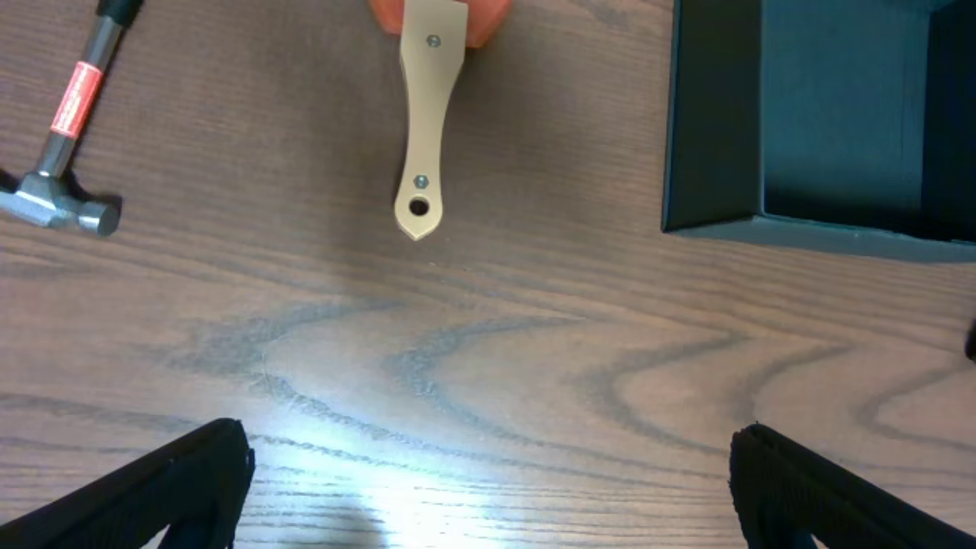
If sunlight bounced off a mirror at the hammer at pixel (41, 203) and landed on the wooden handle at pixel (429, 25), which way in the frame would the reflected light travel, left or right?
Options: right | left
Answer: right
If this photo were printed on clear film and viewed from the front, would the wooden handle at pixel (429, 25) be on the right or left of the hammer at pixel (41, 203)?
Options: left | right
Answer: right
